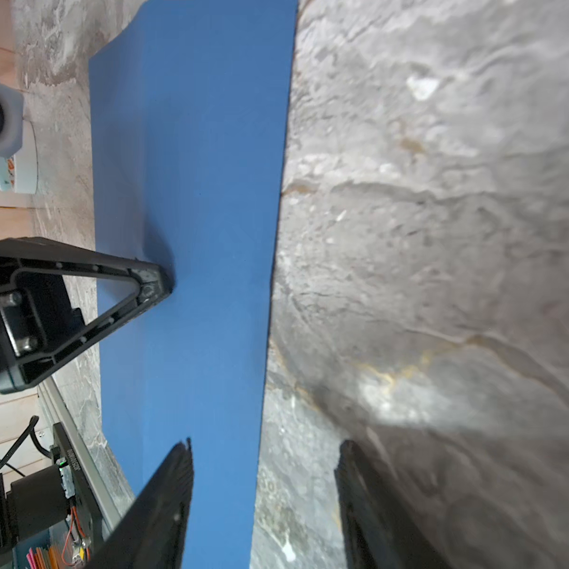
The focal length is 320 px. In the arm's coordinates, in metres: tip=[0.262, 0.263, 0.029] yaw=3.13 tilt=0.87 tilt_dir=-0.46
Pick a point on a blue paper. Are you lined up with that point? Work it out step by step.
Blue paper: at (188, 81)
Going straight down, the gripper lands at: (311, 437)
Error right in the picture ≈ -0.070 m
Error up in the picture ≈ 0.125 m
Picture right, in the arm's axes = (cos(yaw), sin(yaw)) = (cos(3.13), sin(3.13)) = (-1.000, 0.012)
Picture up, in the arm's axes = (-sin(yaw), cos(yaw)) = (-0.012, -1.000)
Move = error right × picture right + error up × picture up = -0.070 × (-1.000, 0.012) + 0.125 × (-0.012, -1.000) = (0.069, -0.126) m
Target = tip + move = (0.262, 0.263) + (0.069, -0.126) = (0.331, 0.137) m
Length of the move = √(0.069² + (-0.126)²) = 0.144 m
Lined up (within 0.02 m)? 0.144 ≥ 0.02, so no
